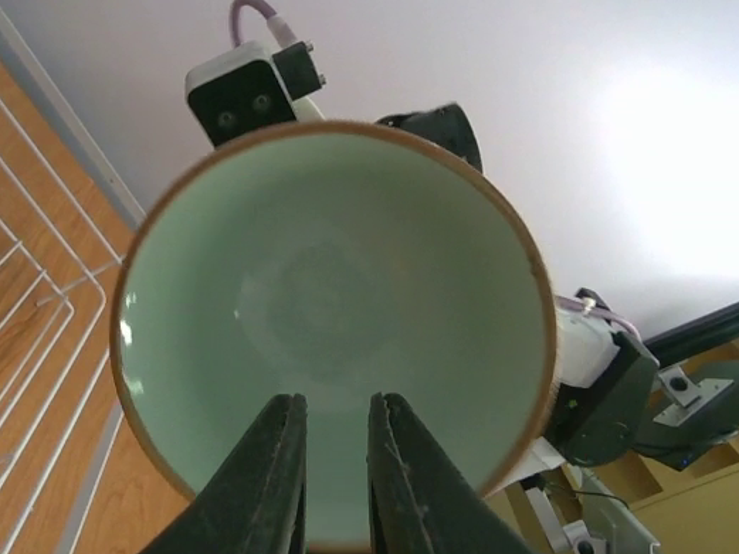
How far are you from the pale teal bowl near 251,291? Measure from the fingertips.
7.2 cm

